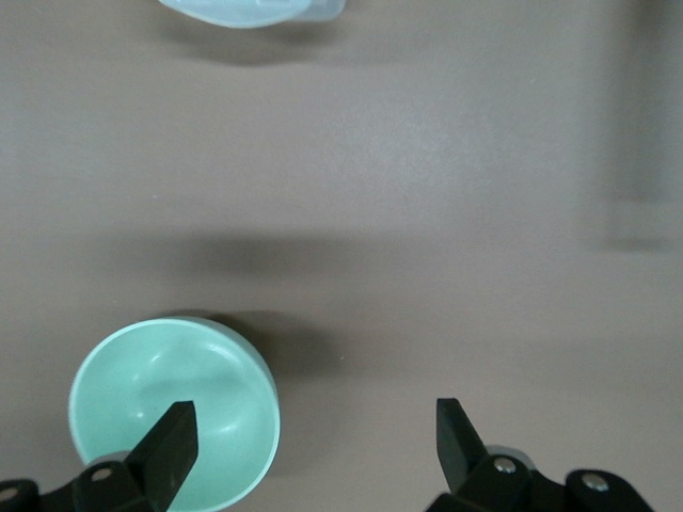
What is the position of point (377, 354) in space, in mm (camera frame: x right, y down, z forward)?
(24, 71, 302)

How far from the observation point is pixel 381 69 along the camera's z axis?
0.27 meters

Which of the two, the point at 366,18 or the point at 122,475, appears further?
the point at 366,18

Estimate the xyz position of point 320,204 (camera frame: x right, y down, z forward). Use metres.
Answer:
(-0.016, -0.037, 0.286)

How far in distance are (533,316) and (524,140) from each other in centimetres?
12.3

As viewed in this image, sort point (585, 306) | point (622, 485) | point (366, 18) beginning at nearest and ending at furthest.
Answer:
1. point (622, 485)
2. point (366, 18)
3. point (585, 306)

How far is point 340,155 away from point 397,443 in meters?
0.22

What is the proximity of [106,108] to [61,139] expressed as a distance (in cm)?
3.9

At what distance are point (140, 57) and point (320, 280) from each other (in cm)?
19.3

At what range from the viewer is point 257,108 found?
277 mm

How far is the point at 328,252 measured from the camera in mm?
291

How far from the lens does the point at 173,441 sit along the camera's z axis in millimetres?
130

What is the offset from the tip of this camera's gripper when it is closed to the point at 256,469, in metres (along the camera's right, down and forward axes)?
(-0.046, 0.077, 0.101)

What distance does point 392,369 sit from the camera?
11.93 inches

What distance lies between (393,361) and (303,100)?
0.19 m

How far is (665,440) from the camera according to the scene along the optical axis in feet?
1.00

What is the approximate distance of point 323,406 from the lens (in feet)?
1.01

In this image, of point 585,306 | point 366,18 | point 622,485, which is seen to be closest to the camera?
point 622,485

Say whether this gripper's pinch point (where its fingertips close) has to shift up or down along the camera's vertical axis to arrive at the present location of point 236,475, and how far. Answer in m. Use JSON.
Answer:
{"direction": "down", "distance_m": 0.086}

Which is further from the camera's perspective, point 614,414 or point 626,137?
point 614,414

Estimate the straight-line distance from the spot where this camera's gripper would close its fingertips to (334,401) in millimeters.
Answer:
151

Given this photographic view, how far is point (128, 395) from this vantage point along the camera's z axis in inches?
11.71

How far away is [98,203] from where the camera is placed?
0.946 feet

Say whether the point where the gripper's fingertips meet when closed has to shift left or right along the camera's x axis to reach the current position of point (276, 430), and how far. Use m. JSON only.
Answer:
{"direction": "left", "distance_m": 0.033}

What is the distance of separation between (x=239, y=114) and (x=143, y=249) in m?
0.12

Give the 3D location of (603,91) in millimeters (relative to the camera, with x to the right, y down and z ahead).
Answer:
(171, -110, 270)

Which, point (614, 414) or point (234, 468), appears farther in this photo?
point (614, 414)
